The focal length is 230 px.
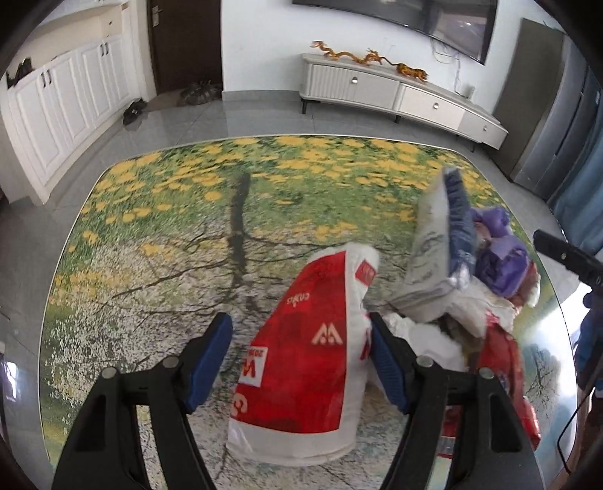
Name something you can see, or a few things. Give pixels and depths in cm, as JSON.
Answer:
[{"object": "blue-and-silver wrapper", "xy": [437, 249], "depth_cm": 13.0}, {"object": "flower-print table", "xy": [170, 226], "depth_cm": 17.8}, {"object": "red-and-white plastic bag", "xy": [302, 369], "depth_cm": 9.5}]

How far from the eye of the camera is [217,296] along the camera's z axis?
5.81 inches

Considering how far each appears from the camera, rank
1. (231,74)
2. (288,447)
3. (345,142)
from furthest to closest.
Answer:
(231,74) > (345,142) > (288,447)

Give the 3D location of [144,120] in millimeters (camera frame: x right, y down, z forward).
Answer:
(-1269, -1109, 1359)

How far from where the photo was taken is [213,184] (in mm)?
211

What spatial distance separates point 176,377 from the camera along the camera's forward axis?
65 mm

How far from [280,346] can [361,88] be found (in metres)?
1.594

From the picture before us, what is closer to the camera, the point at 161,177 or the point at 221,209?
the point at 221,209

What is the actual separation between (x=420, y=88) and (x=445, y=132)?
697 mm

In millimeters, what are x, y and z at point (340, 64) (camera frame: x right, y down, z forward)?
(255, -1153, 1043)

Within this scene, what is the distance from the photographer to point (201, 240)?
0.565 ft

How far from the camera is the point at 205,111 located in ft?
4.443

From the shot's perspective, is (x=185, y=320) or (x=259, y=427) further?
(x=185, y=320)

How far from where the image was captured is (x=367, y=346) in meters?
0.099

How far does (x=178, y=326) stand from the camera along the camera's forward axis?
13.2cm

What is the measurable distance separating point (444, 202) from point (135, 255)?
0.249 m

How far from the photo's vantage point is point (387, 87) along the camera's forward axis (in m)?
1.144

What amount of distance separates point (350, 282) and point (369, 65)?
170.9 centimetres
